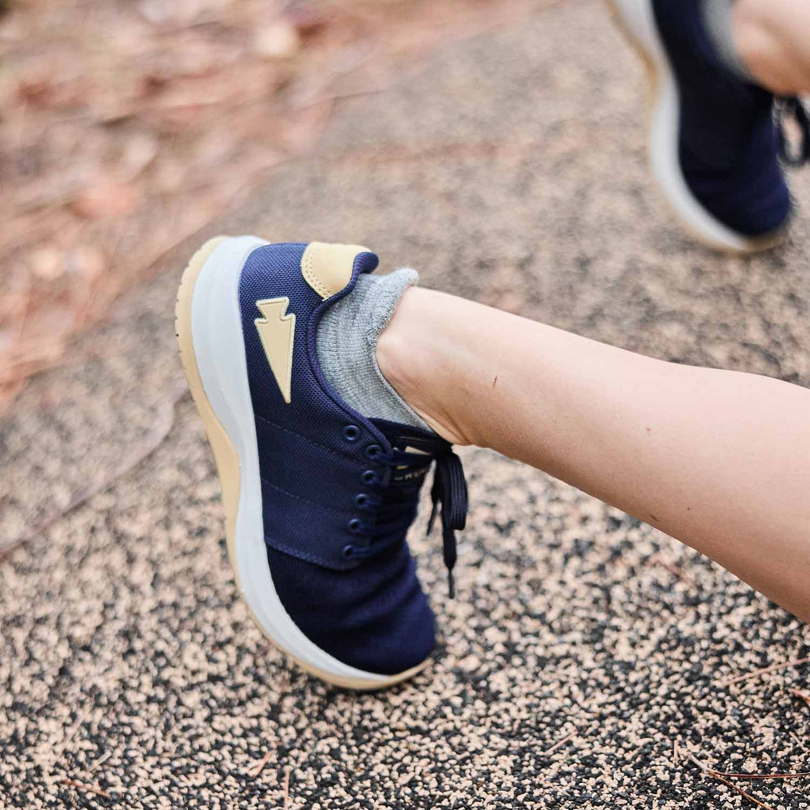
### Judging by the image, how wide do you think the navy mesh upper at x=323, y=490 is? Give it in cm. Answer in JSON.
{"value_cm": 8.5}

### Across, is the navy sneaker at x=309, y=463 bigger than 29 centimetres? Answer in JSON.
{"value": false}

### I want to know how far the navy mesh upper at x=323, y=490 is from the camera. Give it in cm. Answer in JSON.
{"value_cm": 69.5}

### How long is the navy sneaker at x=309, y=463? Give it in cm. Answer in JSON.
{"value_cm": 25.4}

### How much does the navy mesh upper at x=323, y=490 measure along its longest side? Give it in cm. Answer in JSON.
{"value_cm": 23.7}

